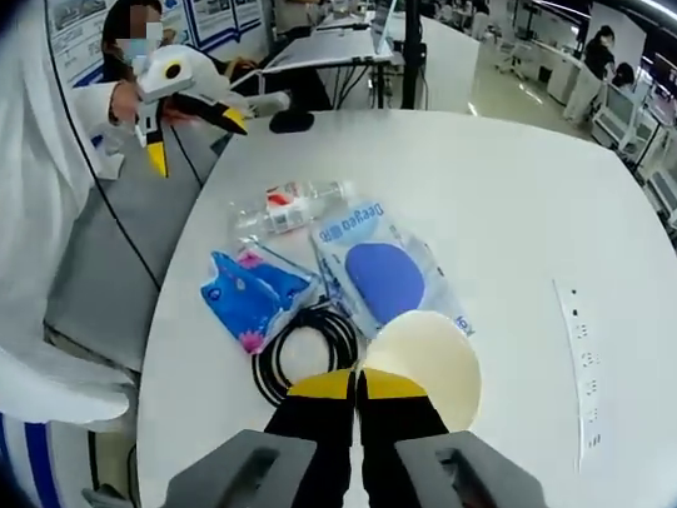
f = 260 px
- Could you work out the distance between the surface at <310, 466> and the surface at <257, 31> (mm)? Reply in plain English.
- distance from the surface at <310, 466> to the surface at <257, 31> is roughly 4341 millimetres
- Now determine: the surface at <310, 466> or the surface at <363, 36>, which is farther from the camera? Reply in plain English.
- Comparing how far the surface at <310, 466> and the surface at <363, 36> are from the camera, the farther is the surface at <363, 36>.
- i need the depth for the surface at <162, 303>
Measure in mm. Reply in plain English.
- The camera is separated from the surface at <162, 303> by 315 millimetres.
